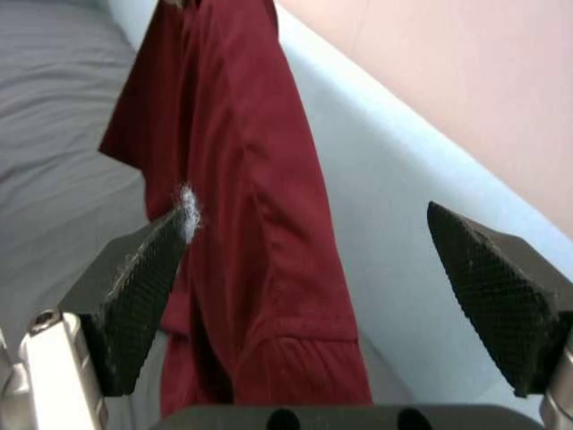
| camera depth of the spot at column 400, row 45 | 64.4 cm |
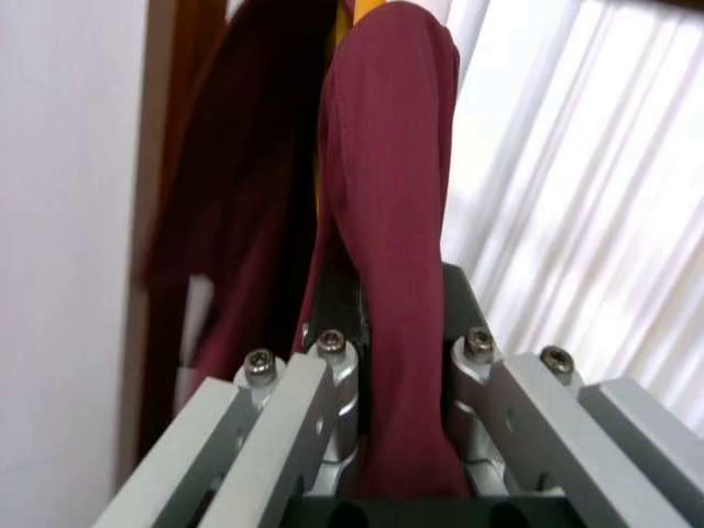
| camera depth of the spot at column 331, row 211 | 12.8 cm |
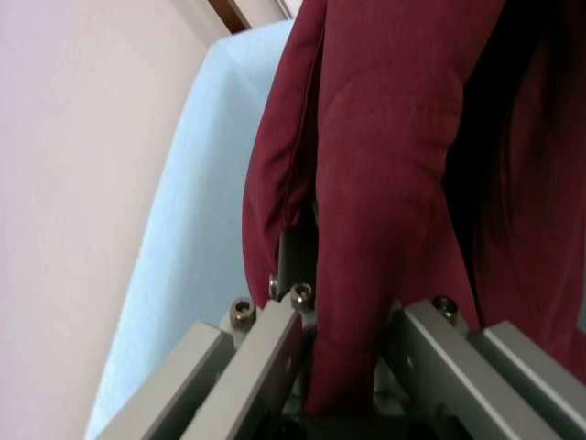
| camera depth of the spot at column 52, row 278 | 43.4 cm |
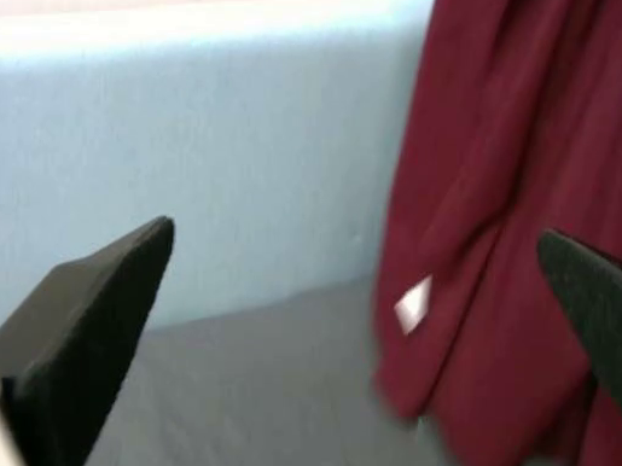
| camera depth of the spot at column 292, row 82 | 61.8 cm |
